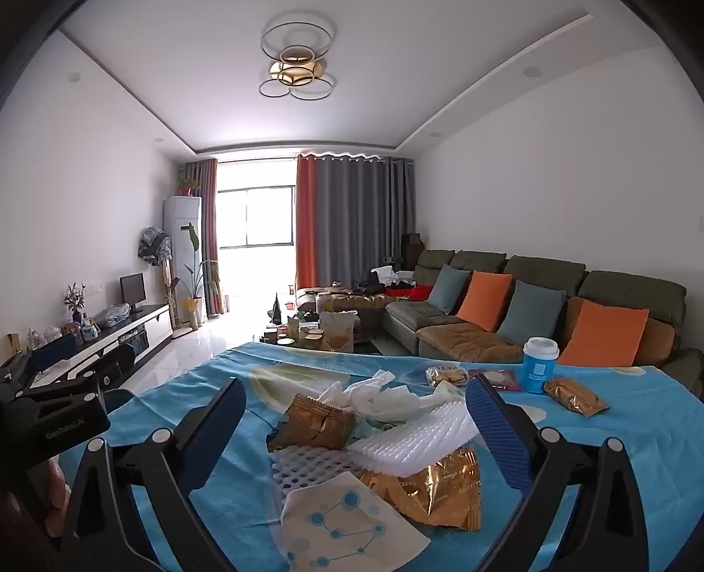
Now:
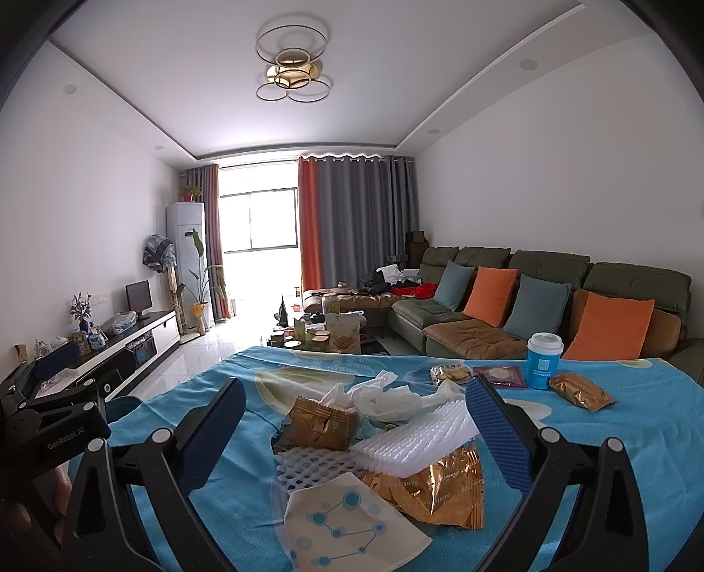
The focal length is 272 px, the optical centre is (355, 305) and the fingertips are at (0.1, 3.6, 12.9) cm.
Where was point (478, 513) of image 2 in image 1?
[475, 514]
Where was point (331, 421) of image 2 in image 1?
[329, 419]
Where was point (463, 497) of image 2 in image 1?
[461, 498]
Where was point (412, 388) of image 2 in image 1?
[410, 388]
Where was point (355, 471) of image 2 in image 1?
[353, 471]
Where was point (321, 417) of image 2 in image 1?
[319, 415]
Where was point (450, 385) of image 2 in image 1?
[448, 386]
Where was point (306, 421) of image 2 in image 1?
[304, 419]
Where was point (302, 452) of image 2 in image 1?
[299, 450]
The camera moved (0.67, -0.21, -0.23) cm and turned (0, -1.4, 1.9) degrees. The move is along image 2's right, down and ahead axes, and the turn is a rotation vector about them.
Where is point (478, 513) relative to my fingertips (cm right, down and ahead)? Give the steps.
In image 1: (475, 514)
Lens distortion: too large to triangulate
Depth ≈ 14.6 cm
Right of the camera ≈ 9.5 cm
Down from the camera ≈ 16.0 cm
From the fingertips = (right, down, depth) − fingertips = (9.5, 16.0, 14.6) − (0.1, 3.6, 12.9) = (9.4, 12.4, 1.7) cm
Between the fingers? no
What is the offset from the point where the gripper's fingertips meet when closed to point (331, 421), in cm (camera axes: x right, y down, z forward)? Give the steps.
In image 1: (329, 419)
Lens distortion: small
With the camera's turn undone = (329, 419) rotated by (0, 1.4, -1.9) degrees = (339, 419)
Shift in x = 339 − 331 = 8 px, too small to triangulate
Depth ≈ 20.8 cm
Right of the camera ≈ -1.9 cm
Down from the camera ≈ 9.5 cm
From the fingertips = (right, down, depth) − fingertips = (-1.9, 9.5, 20.8) − (0.1, 3.6, 12.9) = (-2.0, 5.9, 7.9) cm
Between the fingers? no
